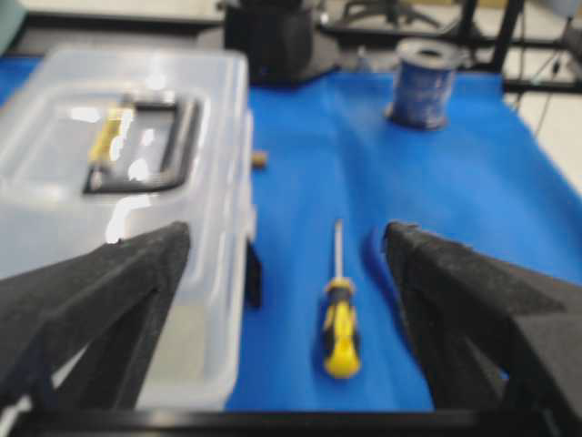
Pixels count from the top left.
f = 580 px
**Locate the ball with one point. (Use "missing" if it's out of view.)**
missing

**I need to know: is the spot at 532,318 over 7in from the camera? Yes or no?**
no

**The spot at 440,275 to the blue cloth seen at 473,173, how far (inches)? Just the number. (Use "missing" if it's out of view.)**
22.1

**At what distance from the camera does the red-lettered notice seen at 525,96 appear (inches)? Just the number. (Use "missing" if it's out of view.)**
missing

